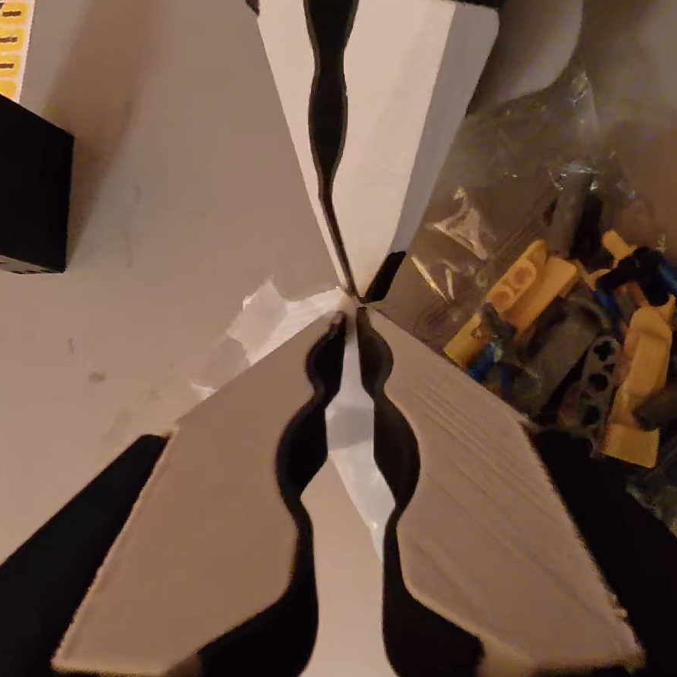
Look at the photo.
I'm wondering how far point (609, 76) is from point (655, 285).
a. 11.0 centimeters b. 7.1 centimeters c. 4.6 centimeters d. 16.8 centimeters
Answer: b
is point (475, 357) closer than 10 centimeters to the camera
a. No b. Yes
Answer: a
Along the viewing direction, how far away is point (609, 76)?
a. 26.2 centimeters b. 18.7 centimeters c. 13.3 centimeters
Answer: b
How far is it from point (475, 357) over to point (413, 345)?
a. 9.4 centimeters b. 31.3 centimeters c. 17.2 centimeters d. 5.2 centimeters
Answer: d
From the camera's point of view, is point (201, 367) or point (197, 660) farther away?
a. point (201, 367) b. point (197, 660)
Answer: a
Which sits further from the lens, point (413, 345) or point (655, 285)?
a. point (413, 345) b. point (655, 285)
Answer: b
How far is point (541, 26) from where the picture was taken?
a. 13.4 centimeters b. 4.1 centimeters c. 7.4 centimeters
Answer: a
distance from point (201, 367) to point (541, 26)?
a. 7.6 centimeters b. 29.7 centimeters c. 15.0 centimeters d. 3.8 centimeters
Answer: c
